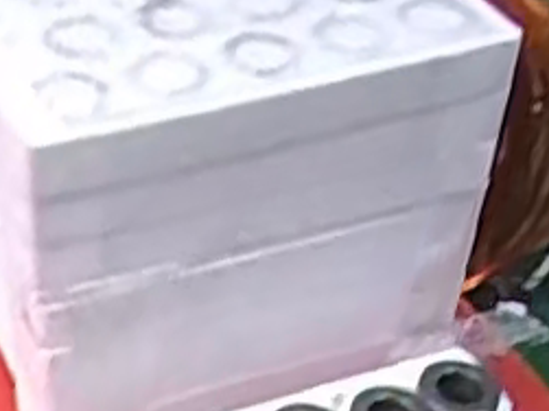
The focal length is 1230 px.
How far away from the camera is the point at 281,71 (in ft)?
2.747

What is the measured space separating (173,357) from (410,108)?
0.263 meters

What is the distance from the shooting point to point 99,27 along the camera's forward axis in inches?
34.45

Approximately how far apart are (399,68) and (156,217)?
0.651 feet

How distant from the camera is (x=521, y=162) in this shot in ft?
6.367

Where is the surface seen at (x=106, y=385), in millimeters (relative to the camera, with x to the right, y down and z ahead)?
(-132, 142, 954)

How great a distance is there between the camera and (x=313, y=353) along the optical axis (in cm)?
103.5

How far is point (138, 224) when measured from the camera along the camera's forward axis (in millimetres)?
864

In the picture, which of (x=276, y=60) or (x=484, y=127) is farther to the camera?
(x=484, y=127)

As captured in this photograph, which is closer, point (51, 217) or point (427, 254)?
point (51, 217)

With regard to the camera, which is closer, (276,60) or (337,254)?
(276,60)

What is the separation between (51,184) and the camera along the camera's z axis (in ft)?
2.665

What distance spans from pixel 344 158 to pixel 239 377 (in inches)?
8.35

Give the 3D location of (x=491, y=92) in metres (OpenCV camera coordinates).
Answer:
(0.154, -0.080, 0.919)

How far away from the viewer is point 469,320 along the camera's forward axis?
43.20 inches

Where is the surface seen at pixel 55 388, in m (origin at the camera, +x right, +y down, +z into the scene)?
(-0.160, 0.134, 0.889)

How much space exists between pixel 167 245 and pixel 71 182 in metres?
0.100

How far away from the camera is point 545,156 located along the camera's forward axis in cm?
202.1

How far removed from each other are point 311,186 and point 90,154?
18.5cm

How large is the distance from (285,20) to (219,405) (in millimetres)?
323

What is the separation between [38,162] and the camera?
785mm
